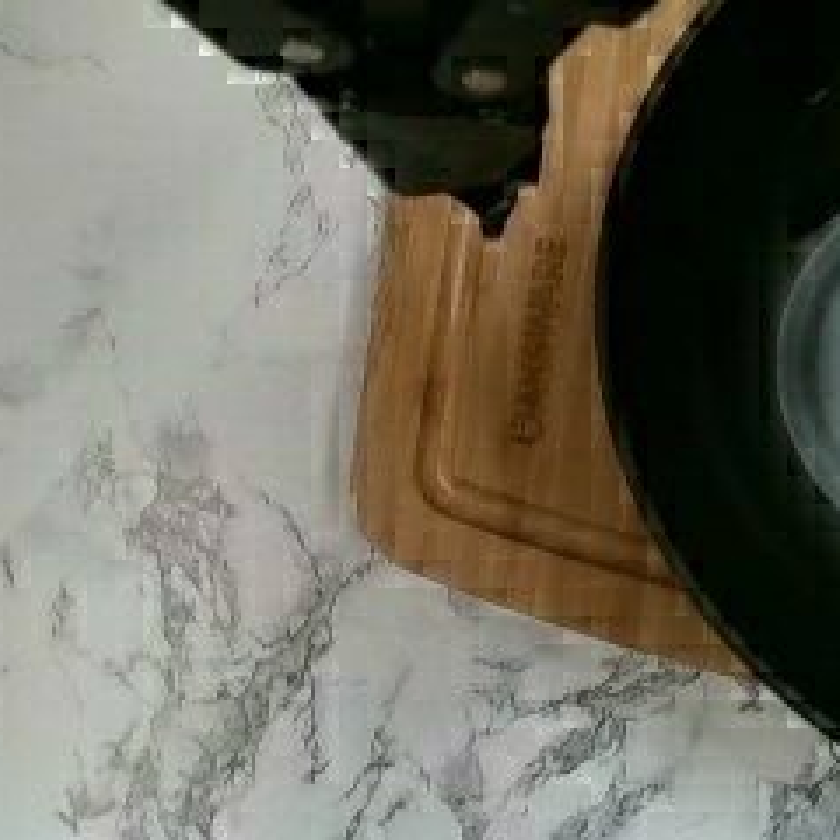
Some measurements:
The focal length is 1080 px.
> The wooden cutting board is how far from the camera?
24.9 centimetres
